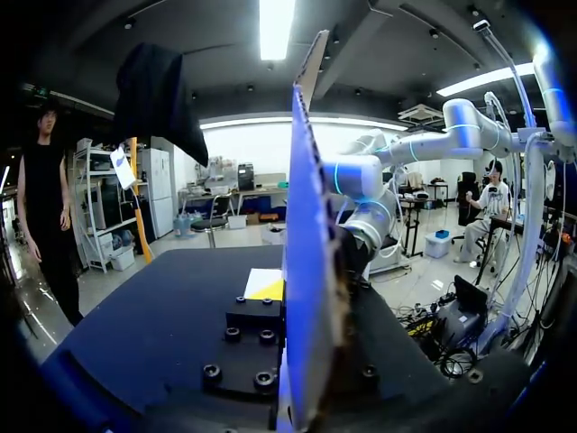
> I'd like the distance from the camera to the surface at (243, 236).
134 in
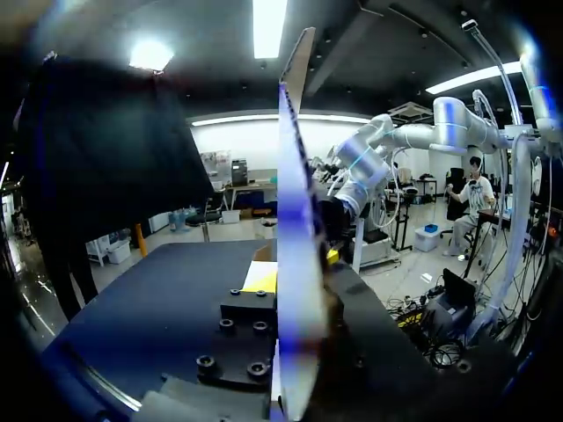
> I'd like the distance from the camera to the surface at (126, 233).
89 in
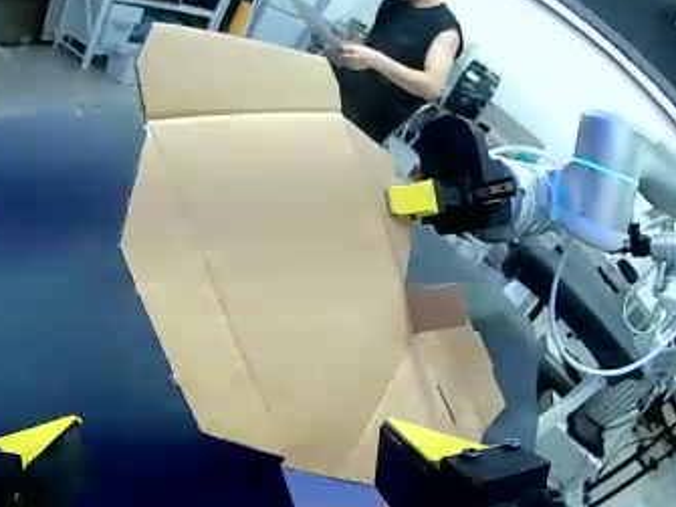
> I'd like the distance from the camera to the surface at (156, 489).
7 in
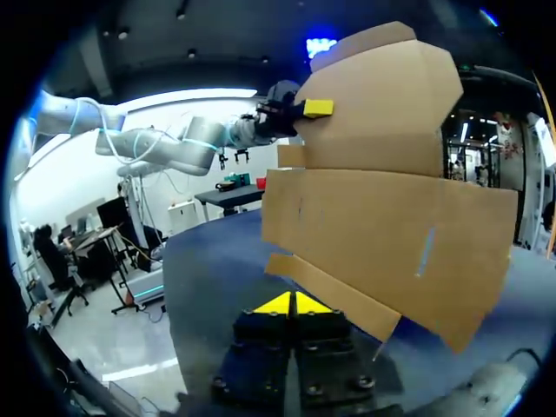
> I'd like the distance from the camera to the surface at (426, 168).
5 in
